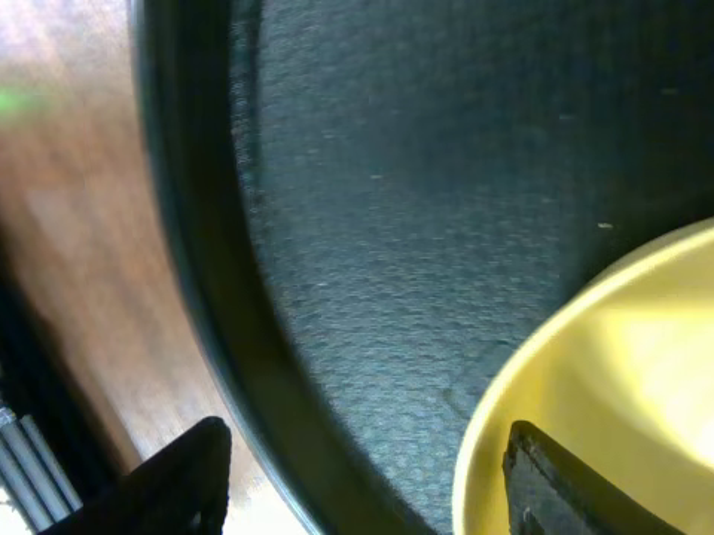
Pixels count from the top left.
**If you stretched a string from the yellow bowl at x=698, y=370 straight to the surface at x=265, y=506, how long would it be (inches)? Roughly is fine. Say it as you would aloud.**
Six inches

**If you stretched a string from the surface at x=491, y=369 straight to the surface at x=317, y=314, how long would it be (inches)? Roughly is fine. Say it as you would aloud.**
Two inches

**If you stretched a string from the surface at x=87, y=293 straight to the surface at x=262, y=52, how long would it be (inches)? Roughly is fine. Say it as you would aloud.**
Five inches

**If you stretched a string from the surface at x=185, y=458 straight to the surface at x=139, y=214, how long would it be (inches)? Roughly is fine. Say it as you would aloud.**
Five inches

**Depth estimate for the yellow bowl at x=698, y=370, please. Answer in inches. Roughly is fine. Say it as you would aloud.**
Four inches

